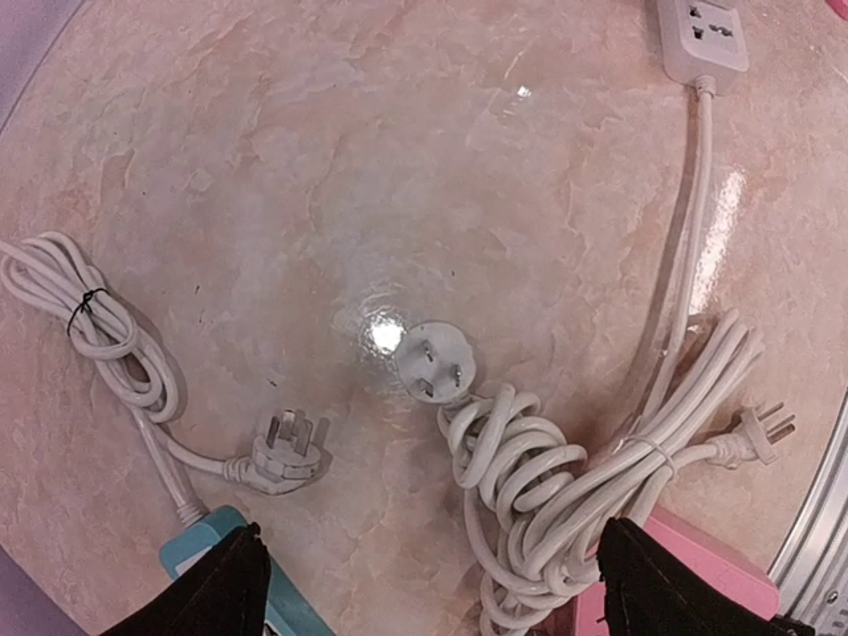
Q1. If this photo were mirrored side-to-side, on which side of centre would the teal power strip at <289, 615> be: right or left?
A1. Right.

Q2. One person says the teal power strip at <289, 615> is left of the plug at <433, 354> in the camera view; another says right. Which word did the mistaken person use: left or right?
A2. Right.

Q3. Pushing a blind up over this picture from the bottom, which disappears first: the plug at <433, 354> or the teal power strip at <289, 615>?
A3. The teal power strip.

